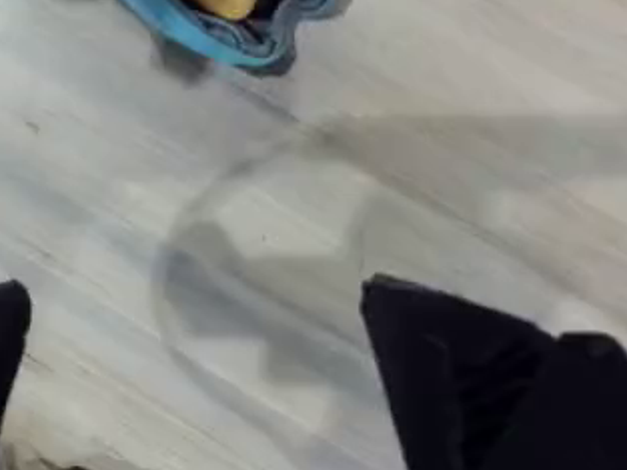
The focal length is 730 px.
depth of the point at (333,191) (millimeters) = 414
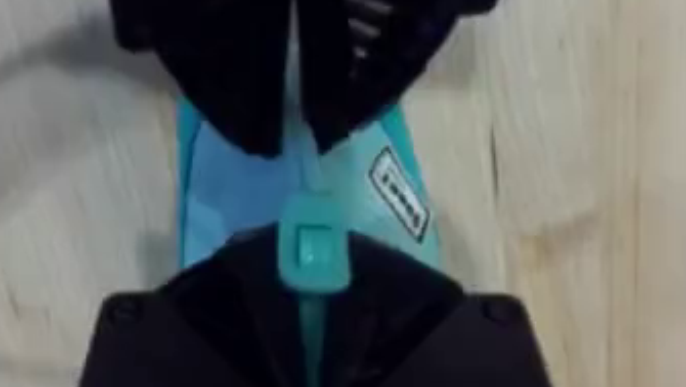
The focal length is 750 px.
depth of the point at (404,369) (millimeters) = 149
